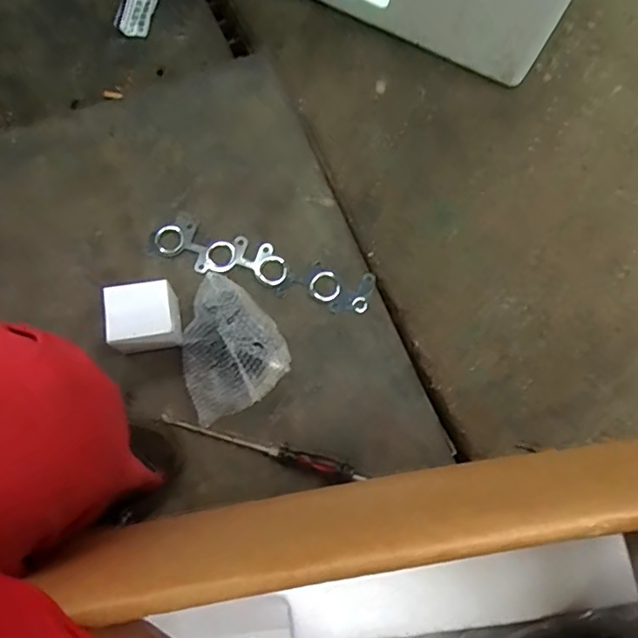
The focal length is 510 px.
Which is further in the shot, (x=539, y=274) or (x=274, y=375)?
(x=539, y=274)

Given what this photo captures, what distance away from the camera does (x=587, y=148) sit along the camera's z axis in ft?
2.55

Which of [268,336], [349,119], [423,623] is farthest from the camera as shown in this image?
[349,119]

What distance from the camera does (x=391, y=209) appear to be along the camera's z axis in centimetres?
74.2

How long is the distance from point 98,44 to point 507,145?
0.66 m

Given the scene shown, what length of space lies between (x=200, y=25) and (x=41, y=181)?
1.169ft

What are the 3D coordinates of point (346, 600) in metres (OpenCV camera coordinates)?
(0.021, 0.218, 0.396)

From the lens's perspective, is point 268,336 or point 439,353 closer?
point 268,336

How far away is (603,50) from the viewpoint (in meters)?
0.83

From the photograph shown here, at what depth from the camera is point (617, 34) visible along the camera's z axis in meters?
0.84

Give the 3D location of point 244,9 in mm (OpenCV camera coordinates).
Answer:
(-123, -511, 845)

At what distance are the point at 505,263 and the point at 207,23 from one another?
0.60 meters

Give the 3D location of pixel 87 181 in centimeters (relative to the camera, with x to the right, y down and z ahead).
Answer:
(-31.9, -18.9, 70.5)

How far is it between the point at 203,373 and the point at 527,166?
1.818 ft

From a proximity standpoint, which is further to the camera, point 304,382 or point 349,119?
point 349,119

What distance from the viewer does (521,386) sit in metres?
0.69

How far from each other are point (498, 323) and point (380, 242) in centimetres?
20.0

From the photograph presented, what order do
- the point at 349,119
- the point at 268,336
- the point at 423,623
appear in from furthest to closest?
the point at 349,119
the point at 268,336
the point at 423,623

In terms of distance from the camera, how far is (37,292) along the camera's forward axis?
2.481ft

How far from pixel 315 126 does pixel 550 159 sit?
35.6cm

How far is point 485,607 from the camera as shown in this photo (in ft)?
1.31

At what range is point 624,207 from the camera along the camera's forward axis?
0.75 meters

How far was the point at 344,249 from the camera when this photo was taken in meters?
0.73
